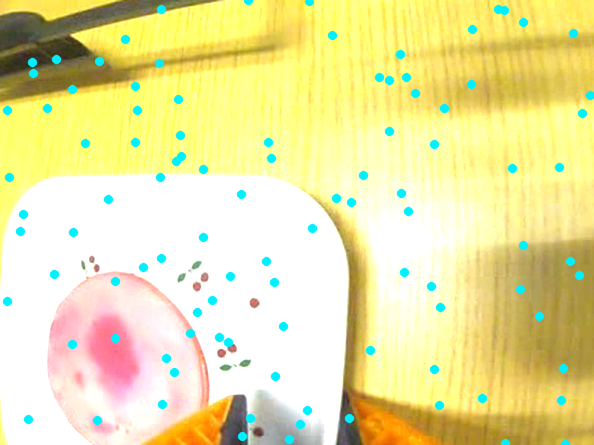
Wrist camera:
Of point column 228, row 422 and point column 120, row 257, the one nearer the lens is point column 228, row 422.
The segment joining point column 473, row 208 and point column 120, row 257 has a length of 5 in.
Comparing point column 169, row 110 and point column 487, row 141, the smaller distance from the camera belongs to point column 487, row 141.
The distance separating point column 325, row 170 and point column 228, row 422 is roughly 4 in.
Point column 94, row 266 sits 7 in from the camera.
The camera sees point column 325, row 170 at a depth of 6 in.
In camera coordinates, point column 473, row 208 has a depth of 5 in.
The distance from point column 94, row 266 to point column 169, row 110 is 3 in.
